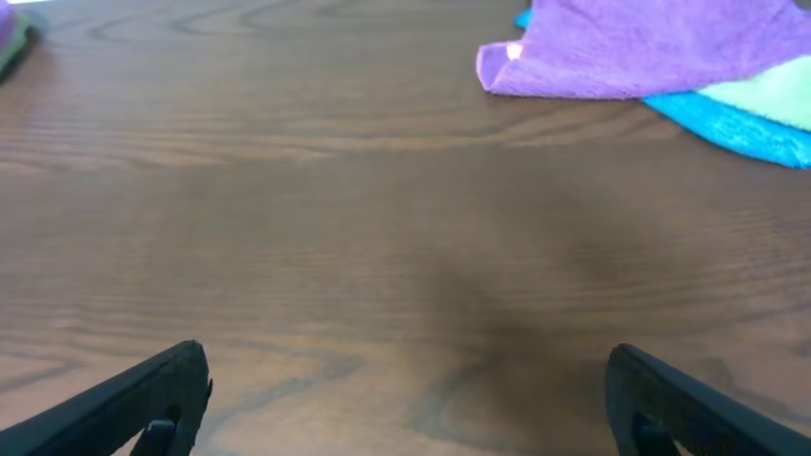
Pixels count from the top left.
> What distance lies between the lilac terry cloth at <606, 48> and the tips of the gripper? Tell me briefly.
Around 0.372 m, I'd say.
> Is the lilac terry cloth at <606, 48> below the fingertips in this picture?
No.
